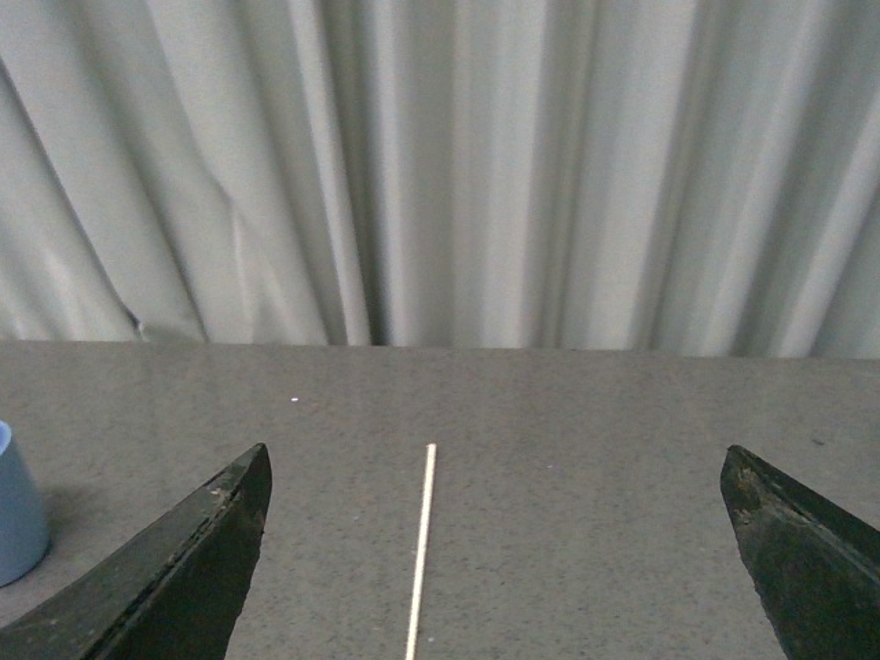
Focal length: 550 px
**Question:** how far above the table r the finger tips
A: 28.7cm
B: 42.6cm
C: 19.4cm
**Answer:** A

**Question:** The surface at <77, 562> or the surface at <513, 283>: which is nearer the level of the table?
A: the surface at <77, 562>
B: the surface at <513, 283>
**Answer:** A

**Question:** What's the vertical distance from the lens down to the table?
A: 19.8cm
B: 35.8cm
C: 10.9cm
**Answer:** B

